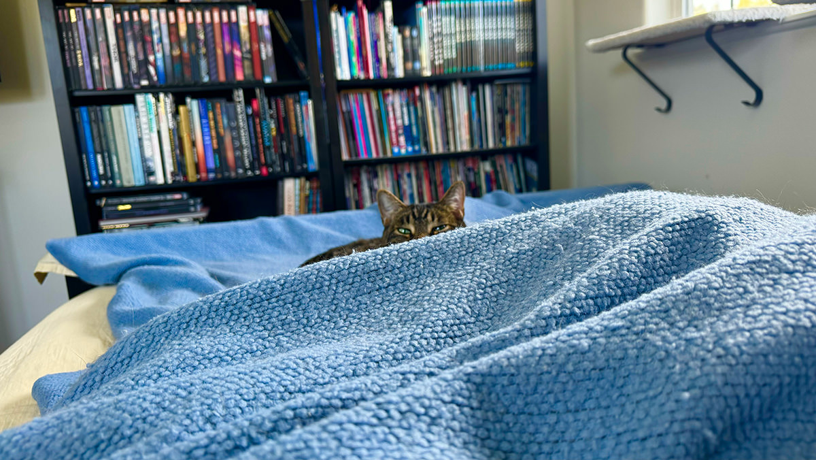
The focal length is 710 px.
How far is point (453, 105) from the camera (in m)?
2.48
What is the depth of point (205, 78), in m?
2.29
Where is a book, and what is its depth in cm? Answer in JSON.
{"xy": [211, 47], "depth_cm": 227.7}
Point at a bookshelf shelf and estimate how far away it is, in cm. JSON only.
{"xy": [193, 88], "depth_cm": 227.1}
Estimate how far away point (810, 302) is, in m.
0.85
